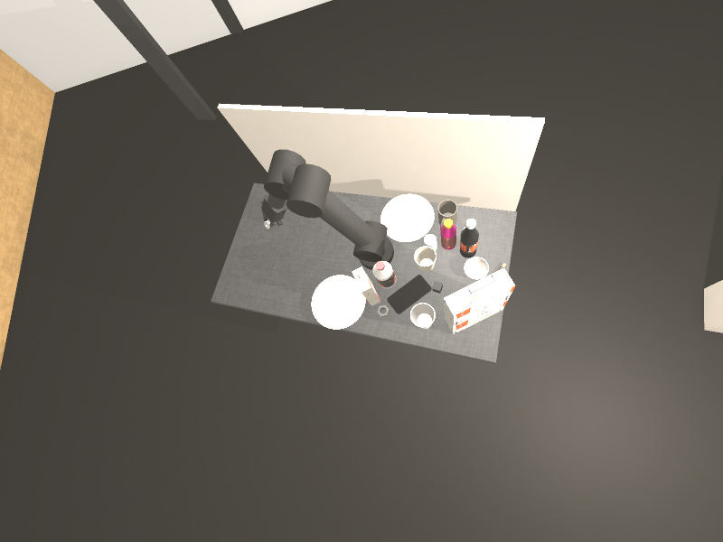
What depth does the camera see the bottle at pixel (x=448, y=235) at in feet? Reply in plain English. From where the picture was taken, the bottle at pixel (x=448, y=235) is about 4ft away.
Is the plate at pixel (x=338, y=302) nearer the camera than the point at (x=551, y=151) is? Yep
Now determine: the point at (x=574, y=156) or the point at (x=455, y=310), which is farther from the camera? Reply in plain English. Seen from the camera, of the point at (x=574, y=156) and the point at (x=455, y=310) the further one is the point at (x=574, y=156).
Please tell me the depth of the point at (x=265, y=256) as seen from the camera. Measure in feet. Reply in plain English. The z-distance from the camera to the point at (x=265, y=256) is 5ft.
